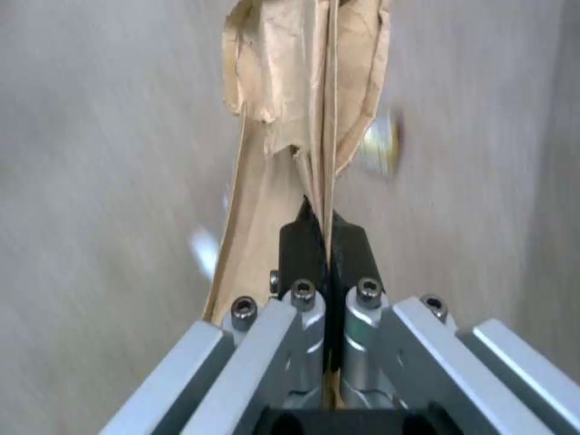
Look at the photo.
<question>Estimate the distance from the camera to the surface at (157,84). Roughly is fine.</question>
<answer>roughly 47 centimetres</answer>
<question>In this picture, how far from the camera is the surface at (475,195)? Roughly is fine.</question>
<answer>roughly 47 centimetres</answer>
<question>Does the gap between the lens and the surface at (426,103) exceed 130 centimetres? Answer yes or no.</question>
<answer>no</answer>
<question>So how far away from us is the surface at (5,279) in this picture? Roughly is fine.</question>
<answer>roughly 32 centimetres</answer>
